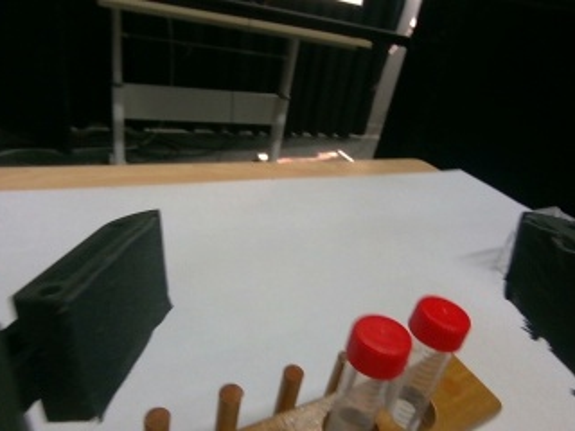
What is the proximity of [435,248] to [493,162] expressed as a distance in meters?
0.98

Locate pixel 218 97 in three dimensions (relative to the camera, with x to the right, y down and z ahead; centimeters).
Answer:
(-31.7, -54.3, 181.5)

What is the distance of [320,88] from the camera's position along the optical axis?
2486mm

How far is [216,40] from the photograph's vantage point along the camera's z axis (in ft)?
6.45

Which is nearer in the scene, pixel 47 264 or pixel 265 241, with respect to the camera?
pixel 47 264

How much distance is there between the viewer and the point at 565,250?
7.0 centimetres

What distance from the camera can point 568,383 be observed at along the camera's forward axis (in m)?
0.30

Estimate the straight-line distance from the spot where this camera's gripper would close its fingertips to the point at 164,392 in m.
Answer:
0.18

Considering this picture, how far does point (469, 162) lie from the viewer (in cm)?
134.8

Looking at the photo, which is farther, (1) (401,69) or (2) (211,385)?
(1) (401,69)

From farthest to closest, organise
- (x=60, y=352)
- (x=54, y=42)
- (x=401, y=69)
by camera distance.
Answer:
(x=401, y=69) → (x=54, y=42) → (x=60, y=352)

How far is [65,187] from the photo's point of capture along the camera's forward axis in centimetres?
44.7

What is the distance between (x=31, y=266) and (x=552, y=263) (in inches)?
13.65

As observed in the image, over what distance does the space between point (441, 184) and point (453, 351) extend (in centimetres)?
54.9

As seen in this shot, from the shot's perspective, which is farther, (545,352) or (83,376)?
(545,352)

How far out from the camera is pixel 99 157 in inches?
73.20

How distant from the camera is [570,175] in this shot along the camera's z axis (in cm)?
104.0

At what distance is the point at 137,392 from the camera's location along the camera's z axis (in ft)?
0.77

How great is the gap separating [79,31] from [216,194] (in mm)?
1774

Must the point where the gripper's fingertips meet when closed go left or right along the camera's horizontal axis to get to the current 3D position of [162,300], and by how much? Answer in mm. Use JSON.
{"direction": "left", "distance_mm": 42}

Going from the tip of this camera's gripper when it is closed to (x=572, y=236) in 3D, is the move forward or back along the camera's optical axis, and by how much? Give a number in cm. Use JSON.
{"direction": "back", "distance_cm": 4.1}

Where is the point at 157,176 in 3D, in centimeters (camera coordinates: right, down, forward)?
(-16.9, -5.0, 51.4)

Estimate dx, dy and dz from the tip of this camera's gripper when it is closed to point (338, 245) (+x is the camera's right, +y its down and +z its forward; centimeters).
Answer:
(4.2, 2.4, 30.9)

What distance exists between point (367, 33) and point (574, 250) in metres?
1.44

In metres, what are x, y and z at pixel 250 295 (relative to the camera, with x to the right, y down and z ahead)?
(-0.030, 0.067, 0.328)

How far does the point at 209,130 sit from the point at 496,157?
1626mm

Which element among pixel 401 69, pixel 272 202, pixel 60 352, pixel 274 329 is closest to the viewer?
pixel 60 352
